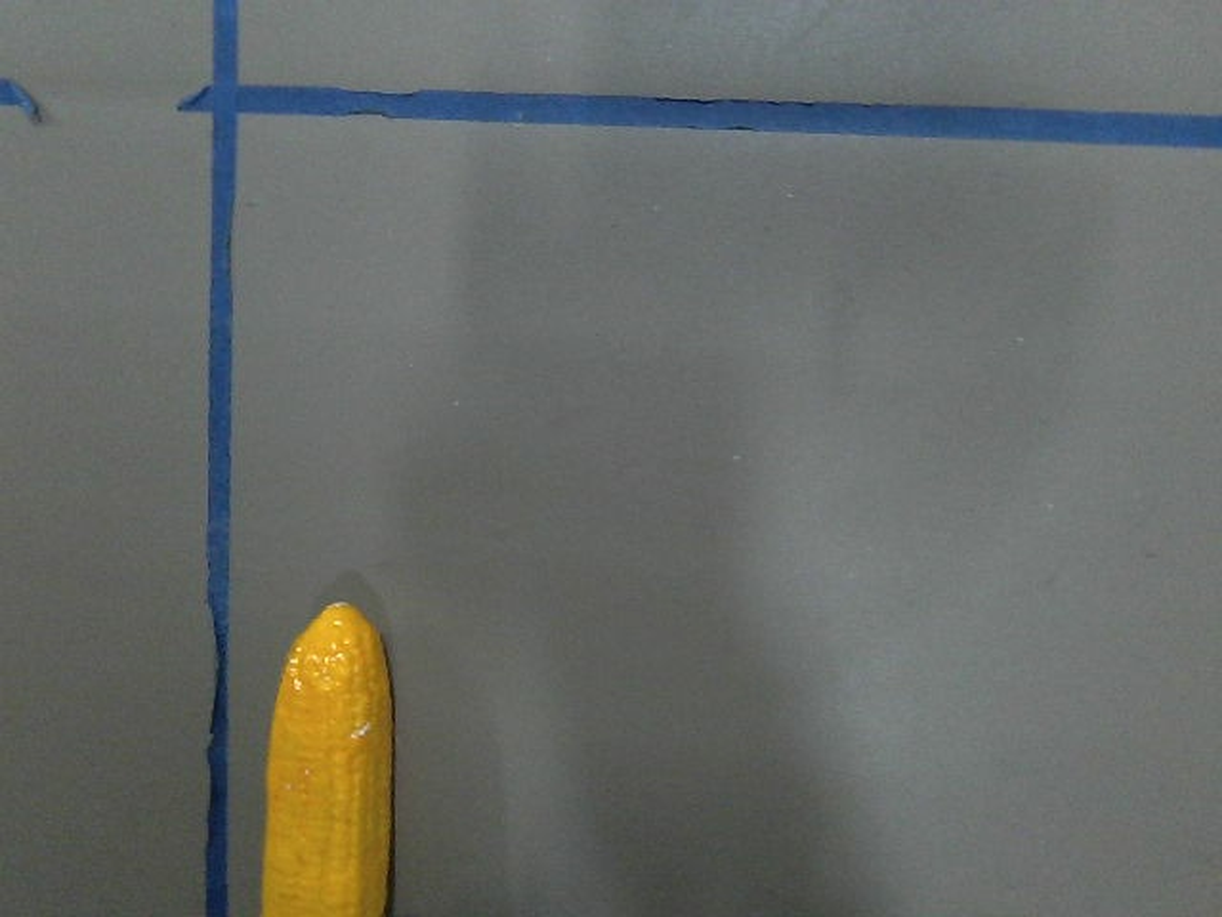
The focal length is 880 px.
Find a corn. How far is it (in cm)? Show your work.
Location: (333, 725)
Edge pixels: (268, 759), (390, 762)
Size in the image = √((390 − 268)² + (762 − 759)²) = 122 px
Actual size ≈ 4.4 cm
Depth = focal length × actual size / size in the image = 880 × 4.4 / 122 = 31.7 cm
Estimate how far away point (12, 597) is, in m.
0.368
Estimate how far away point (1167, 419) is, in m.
0.293
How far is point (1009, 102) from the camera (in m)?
0.288
